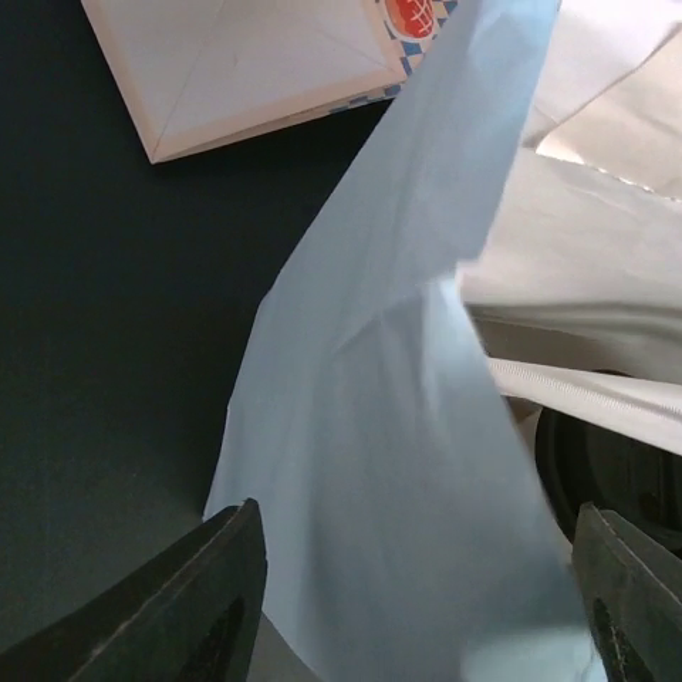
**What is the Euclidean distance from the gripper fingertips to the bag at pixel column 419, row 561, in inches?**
around 0.6 in

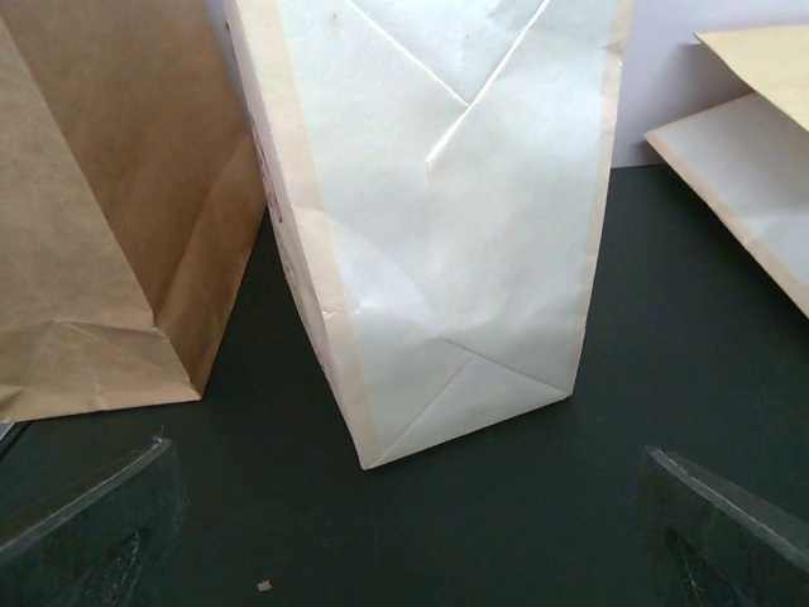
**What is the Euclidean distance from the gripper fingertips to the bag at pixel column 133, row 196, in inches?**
around 8.0 in

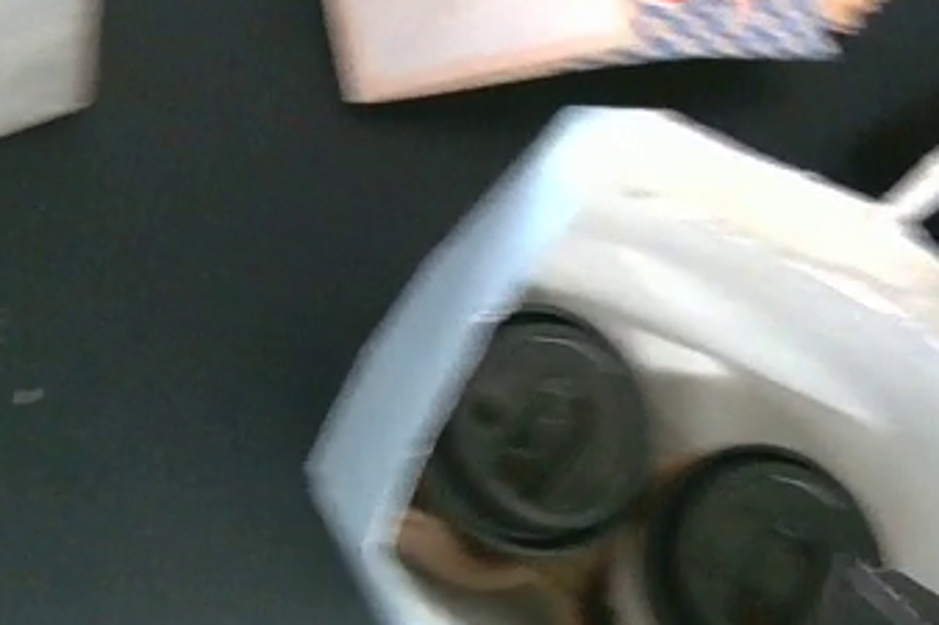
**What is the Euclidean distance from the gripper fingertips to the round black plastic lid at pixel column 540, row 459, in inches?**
around 11.1 in

